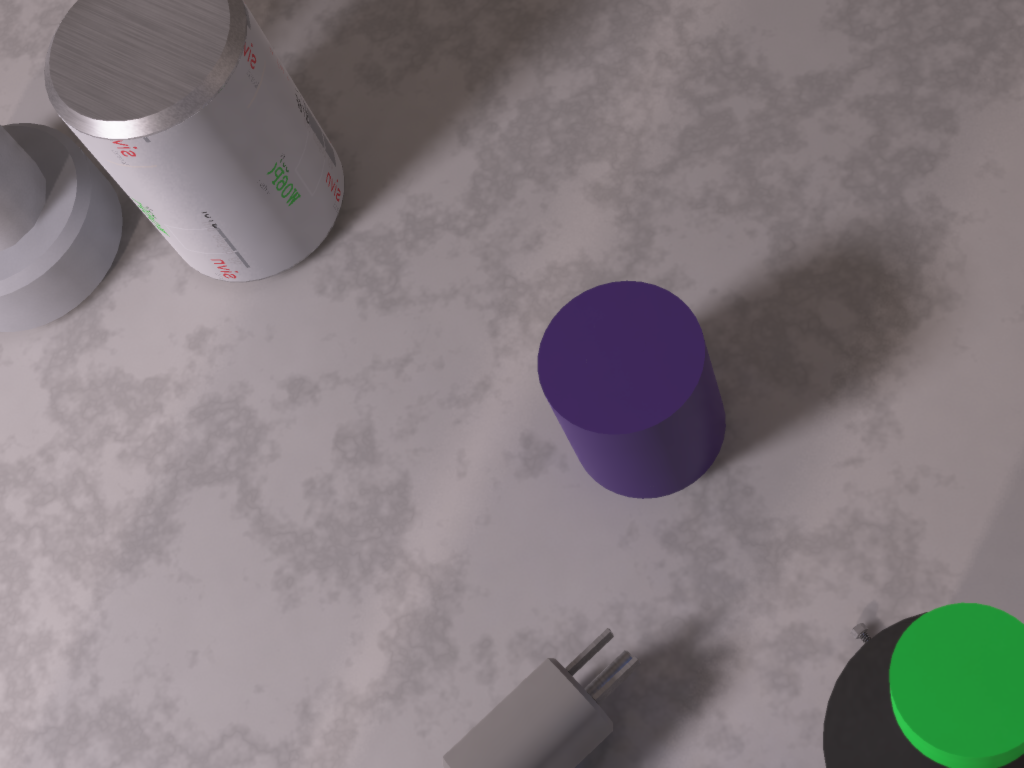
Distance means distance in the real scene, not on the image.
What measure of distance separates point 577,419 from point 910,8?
22.6cm

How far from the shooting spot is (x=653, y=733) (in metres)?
0.507

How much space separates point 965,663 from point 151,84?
33.9 cm

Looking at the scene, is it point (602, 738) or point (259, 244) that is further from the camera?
point (259, 244)

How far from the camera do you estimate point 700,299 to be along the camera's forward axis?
0.568 metres

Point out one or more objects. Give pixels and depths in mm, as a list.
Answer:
- can (199, 130): 528 mm
- plug (546, 717): 479 mm

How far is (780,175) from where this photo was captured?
58.1 cm

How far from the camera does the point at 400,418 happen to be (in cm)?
57.6

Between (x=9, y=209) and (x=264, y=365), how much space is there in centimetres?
11.2

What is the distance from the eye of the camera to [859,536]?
0.518 m

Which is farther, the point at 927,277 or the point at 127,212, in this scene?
the point at 127,212

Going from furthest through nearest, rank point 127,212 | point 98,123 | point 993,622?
point 127,212 → point 98,123 → point 993,622

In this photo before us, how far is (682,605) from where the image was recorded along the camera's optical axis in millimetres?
523

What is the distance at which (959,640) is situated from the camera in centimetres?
30.5

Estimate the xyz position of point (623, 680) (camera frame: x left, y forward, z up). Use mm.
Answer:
(-35, 495, -93)

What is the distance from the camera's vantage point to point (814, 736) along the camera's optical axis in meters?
0.495

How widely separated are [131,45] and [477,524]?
201 millimetres

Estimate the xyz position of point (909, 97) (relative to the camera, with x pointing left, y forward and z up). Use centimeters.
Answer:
(-14.6, 58.2, 10.6)
